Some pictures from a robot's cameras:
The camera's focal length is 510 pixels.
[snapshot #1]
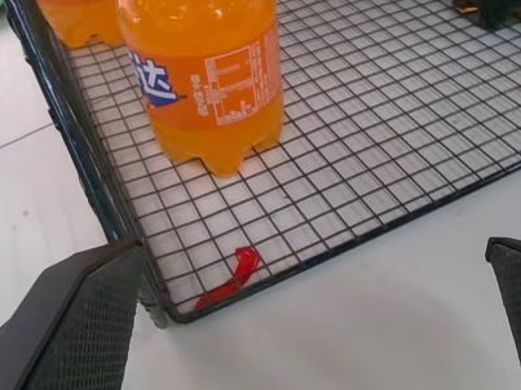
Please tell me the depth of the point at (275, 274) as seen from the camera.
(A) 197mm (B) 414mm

(A) 197mm

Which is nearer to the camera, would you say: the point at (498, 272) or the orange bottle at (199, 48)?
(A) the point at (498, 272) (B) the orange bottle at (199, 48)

(A) the point at (498, 272)

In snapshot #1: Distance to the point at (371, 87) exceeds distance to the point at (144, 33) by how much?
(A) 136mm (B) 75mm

(B) 75mm

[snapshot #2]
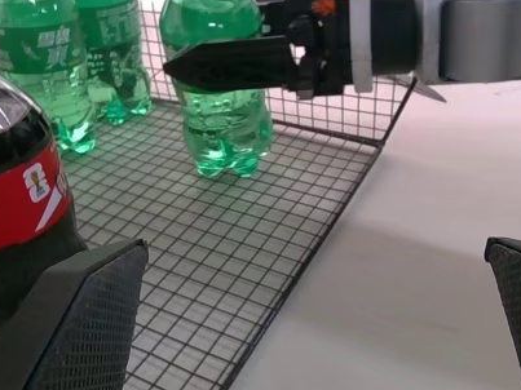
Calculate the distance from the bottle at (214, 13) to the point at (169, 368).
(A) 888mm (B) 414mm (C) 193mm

(C) 193mm

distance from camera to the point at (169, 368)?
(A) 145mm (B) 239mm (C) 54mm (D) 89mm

(B) 239mm

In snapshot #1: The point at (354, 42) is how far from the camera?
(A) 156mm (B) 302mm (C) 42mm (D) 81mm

(B) 302mm

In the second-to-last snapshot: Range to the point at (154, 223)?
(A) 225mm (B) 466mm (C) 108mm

(A) 225mm

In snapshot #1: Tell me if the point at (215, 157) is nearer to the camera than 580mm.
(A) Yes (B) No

(A) Yes

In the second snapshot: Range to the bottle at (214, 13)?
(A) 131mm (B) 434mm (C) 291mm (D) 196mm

(C) 291mm

